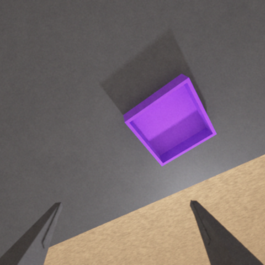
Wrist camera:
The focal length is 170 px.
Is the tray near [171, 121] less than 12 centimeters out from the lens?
No.
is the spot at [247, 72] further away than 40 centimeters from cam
No.
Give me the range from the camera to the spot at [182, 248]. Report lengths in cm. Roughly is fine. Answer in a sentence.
The scene depth at the spot at [182, 248] is 195 centimeters.
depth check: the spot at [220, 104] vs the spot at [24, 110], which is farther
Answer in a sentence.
Looking at the spot at [220, 104] and the spot at [24, 110], the one further back is the spot at [220, 104].
